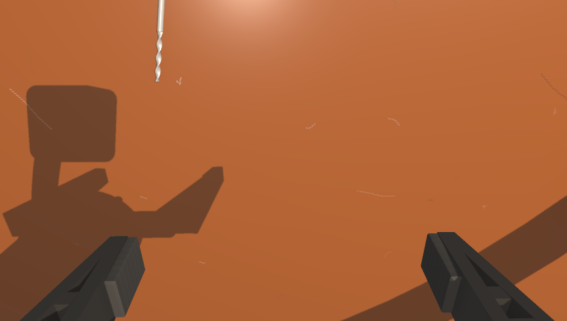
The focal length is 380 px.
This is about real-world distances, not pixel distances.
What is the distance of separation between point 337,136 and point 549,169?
0.155 metres

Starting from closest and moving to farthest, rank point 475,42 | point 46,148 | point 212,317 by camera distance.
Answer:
point 475,42 → point 46,148 → point 212,317

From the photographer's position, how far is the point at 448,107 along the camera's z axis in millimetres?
247

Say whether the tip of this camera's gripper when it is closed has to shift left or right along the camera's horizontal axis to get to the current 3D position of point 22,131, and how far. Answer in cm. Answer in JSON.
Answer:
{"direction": "left", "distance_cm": 16.7}

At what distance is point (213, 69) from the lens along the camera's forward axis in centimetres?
23.1

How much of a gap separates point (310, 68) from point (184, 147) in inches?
3.82

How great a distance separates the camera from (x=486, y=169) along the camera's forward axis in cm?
27.0

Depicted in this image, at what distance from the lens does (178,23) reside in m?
0.218

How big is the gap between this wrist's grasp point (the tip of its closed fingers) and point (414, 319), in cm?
30.1

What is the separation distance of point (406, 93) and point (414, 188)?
7.3cm

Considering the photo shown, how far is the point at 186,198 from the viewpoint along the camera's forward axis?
0.900 ft

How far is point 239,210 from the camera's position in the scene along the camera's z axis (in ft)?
0.921

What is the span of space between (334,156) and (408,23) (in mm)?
94

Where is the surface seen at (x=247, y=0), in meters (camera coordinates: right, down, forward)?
(-0.020, -0.089, 0.213)

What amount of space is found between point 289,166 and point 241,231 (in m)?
0.066

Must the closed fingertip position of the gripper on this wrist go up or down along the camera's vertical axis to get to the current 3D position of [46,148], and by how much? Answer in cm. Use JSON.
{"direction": "up", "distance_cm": 2.9}

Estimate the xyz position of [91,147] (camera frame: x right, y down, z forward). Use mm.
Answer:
(-127, -9, 253)

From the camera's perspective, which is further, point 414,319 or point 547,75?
point 414,319

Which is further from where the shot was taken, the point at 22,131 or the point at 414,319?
the point at 414,319

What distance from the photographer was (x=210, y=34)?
221mm

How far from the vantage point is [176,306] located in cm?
32.6

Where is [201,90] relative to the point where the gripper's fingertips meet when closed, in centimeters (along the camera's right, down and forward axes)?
(-5.0, -6.5, 14.5)

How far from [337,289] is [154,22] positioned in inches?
9.58

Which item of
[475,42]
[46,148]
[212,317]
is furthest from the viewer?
[212,317]

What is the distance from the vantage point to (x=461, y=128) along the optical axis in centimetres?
25.4

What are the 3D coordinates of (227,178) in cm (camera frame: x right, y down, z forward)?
(-3.9, 1.2, 26.7)

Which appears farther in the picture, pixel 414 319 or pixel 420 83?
pixel 414 319
